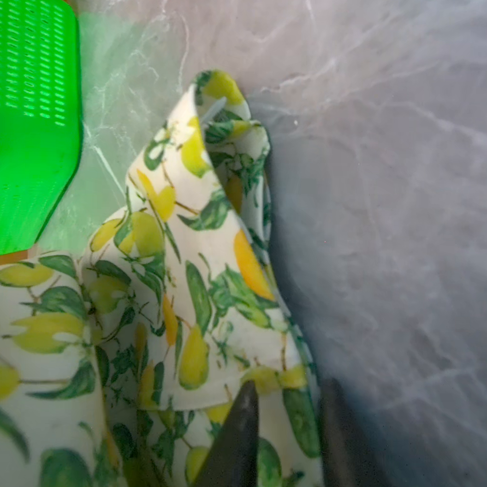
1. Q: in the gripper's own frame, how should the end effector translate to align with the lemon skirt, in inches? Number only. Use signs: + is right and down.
(-2.6, -0.4)
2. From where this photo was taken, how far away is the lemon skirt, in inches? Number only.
3.4
